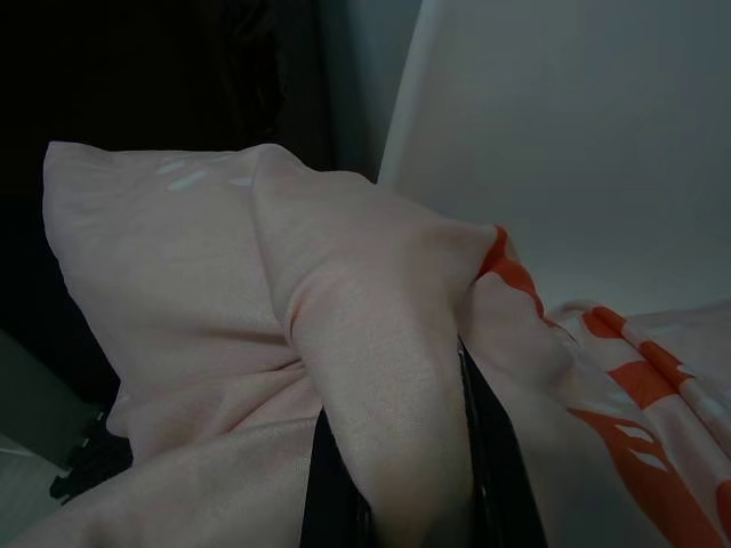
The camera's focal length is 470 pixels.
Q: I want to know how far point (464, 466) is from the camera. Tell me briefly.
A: Maybe 0.066 m.
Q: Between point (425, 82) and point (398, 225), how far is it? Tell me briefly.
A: About 0.327 m, straight-line.
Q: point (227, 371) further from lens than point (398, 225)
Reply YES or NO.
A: YES
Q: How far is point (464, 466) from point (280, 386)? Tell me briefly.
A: Roughly 0.067 m in a straight line.
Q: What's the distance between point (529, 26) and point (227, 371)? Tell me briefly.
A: Looks like 0.384 m.
